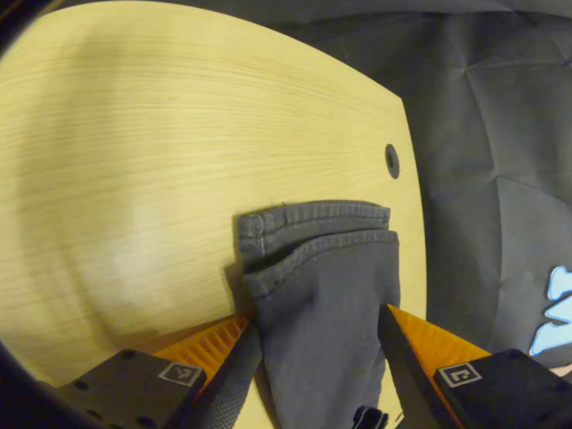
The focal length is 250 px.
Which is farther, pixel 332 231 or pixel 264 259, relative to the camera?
pixel 332 231

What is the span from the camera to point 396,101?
1.632 ft

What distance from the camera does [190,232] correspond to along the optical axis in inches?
5.83

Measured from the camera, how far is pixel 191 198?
15.0 centimetres

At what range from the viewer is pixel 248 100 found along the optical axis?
0.607 ft

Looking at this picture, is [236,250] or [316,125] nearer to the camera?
[236,250]

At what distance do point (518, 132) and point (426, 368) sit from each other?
2.668 ft

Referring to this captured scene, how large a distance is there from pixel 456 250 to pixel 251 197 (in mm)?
701

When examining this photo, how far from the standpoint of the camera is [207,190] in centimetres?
15.8

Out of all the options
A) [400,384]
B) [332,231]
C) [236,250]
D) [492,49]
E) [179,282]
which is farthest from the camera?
[492,49]

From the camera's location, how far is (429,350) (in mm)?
80

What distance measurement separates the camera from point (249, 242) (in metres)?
0.17

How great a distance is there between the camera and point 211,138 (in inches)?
6.36

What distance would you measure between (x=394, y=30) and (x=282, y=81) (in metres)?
0.91

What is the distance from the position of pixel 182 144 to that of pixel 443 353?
193 mm

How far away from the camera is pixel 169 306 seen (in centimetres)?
13.1

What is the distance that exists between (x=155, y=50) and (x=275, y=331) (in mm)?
244

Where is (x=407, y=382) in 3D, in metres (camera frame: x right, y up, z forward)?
(0.046, -0.081, 0.071)

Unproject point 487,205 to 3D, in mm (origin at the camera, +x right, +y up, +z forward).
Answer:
(582, 23, 547)

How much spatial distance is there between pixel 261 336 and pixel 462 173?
28.79 inches

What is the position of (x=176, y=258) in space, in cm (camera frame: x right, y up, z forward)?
(-6.8, -3.0, 13.9)

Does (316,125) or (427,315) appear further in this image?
(427,315)

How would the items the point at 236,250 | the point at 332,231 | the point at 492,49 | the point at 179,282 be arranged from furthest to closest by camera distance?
the point at 492,49 → the point at 332,231 → the point at 236,250 → the point at 179,282
